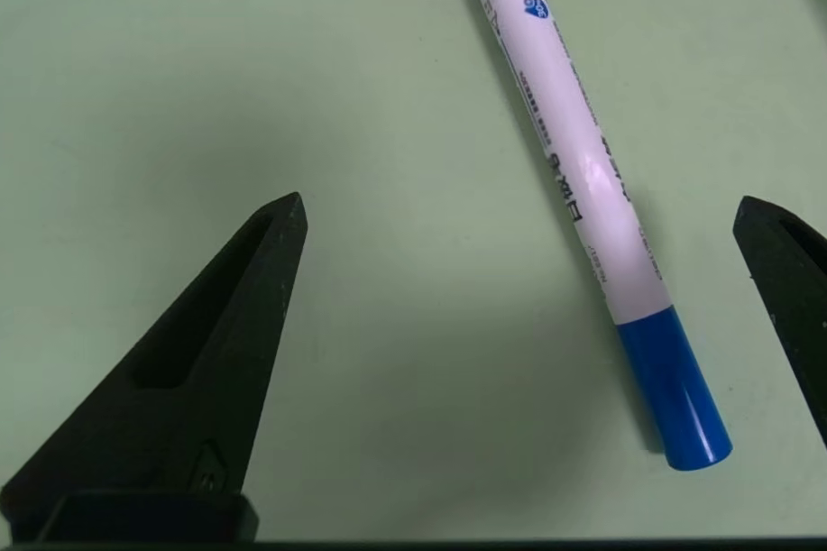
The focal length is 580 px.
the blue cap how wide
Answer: 1.5 centimetres wide.
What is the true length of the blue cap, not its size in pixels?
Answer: 3.8 centimetres end to end.
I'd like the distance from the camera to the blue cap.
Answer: That's 14.2 centimetres.
